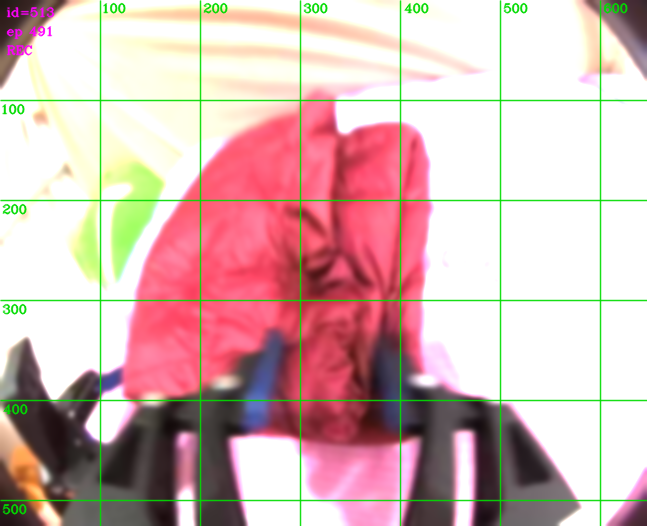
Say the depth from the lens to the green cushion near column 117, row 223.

50.0 cm

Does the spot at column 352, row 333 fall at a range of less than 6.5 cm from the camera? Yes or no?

no

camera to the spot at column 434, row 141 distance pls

23.4 cm

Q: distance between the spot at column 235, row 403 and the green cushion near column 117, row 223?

71.2 cm

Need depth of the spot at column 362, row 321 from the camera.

11.8 cm

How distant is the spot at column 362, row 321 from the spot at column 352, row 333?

0.8 cm

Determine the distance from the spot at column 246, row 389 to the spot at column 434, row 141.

28.9 cm

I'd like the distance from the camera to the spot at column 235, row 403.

7.0 cm

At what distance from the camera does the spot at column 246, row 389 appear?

7.5 cm

